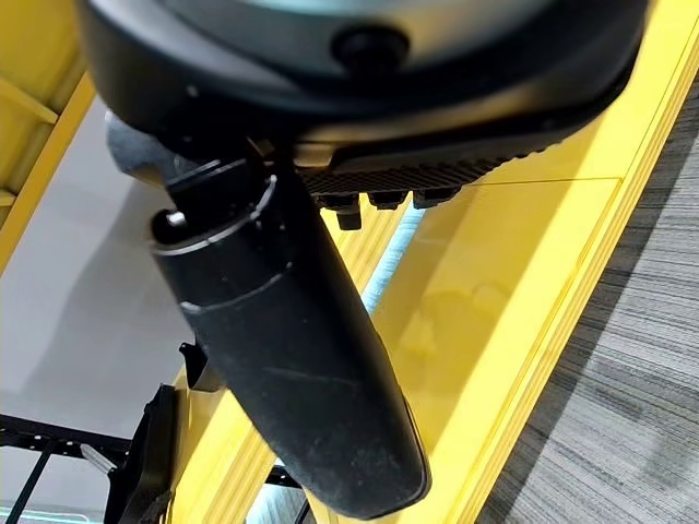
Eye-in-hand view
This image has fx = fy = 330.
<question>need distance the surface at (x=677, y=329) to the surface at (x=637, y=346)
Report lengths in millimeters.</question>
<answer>Estimated: 62 mm.</answer>
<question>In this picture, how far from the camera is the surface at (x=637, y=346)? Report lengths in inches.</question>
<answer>It's roughly 22.1 in from the lens.</answer>
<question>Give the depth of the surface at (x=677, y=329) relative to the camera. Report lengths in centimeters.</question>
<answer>It's 52.7 cm away.</answer>
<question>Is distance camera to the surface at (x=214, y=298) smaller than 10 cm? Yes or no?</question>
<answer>yes</answer>
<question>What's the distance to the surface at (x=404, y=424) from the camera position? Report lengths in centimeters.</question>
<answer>About 8.2 cm.</answer>
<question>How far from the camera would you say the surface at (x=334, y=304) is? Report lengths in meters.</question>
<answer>Estimated at 0.066 m.</answer>
